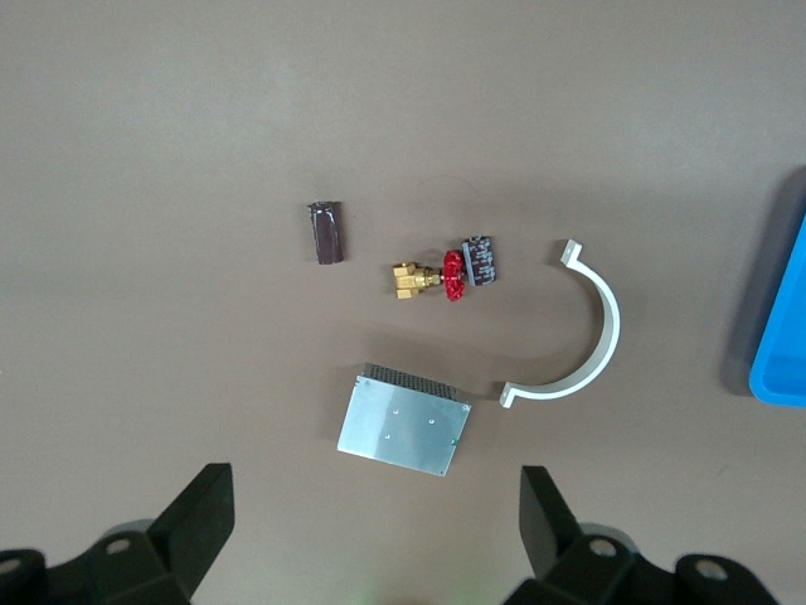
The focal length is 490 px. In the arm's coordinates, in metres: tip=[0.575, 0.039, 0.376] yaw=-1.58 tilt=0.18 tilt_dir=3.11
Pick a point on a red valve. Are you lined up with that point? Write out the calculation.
Red valve: pixel (455, 264)
Going straight down, the gripper lands at: (397, 277)
Offset right in the image ≈ 0.059 m
Offset up in the image ≈ 0.016 m
Image right, in the arm's axes = (cos(yaw), sin(yaw)) = (cos(-1.58), sin(-1.58)) = (-0.009, -1.000)
Image up, in the arm's axes = (-sin(yaw), cos(yaw)) = (1.000, -0.009)
Move = offset right × image right + offset up × image up = 0.059 × (-0.009, -1.000) + 0.016 × (1.000, -0.009) = (0.015, -0.059) m
New position = tip + move = (0.575, 0.039) + (0.015, -0.059) = (0.590, -0.020) m
Length of the move = √(0.015² + (-0.059)²) = 0.061 m
Lined up (within 0.02 m)? 0.061 ≥ 0.02, so no
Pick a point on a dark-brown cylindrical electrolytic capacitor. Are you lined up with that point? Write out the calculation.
Dark-brown cylindrical electrolytic capacitor: pixel (325, 213)
Going straight down, the gripper lands at: (397, 277)
Offset right in the image ≈ -0.071 m
Offset up in the image ≈ 0.067 m
Image right, in the arm's axes = (cos(yaw), sin(yaw)) = (cos(-1.58), sin(-1.58)) = (-0.009, -1.000)
Image up, in the arm's axes = (-sin(yaw), cos(yaw)) = (1.000, -0.009)
Move = offset right × image right + offset up × image up = -0.071 × (-0.009, -1.000) + 0.067 × (1.000, -0.009) = (0.068, 0.070) m
New position = tip + move = (0.575, 0.039) + (0.068, 0.070) = (0.643, 0.109) m
Length of the move = √(0.068² + 0.070²) = 0.098 m
Lined up (within 0.02 m)? 0.098 ≥ 0.02, so no
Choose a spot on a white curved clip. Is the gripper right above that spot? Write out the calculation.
White curved clip: pixel (592, 368)
Going straight down, the gripper lands at: (397, 277)
Offset right in the image ≈ 0.215 m
Offset up in the image ≈ -0.109 m
Image right, in the arm's axes = (cos(yaw), sin(yaw)) = (cos(-1.58), sin(-1.58)) = (-0.009, -1.000)
Image up, in the arm's axes = (-sin(yaw), cos(yaw)) = (1.000, -0.009)
Move = offset right × image right + offset up × image up = 0.215 × (-0.009, -1.000) + (-0.109) × (1.000, -0.009) = (-0.111, -0.214) m
New position = tip + move = (0.575, 0.039) + (-0.111, -0.214) = (0.464, -0.175) m
Length of the move = √((-0.111)² + (-0.214)²) = 0.241 m
Lined up (within 0.02 m)? 0.241 ≥ 0.02, so no
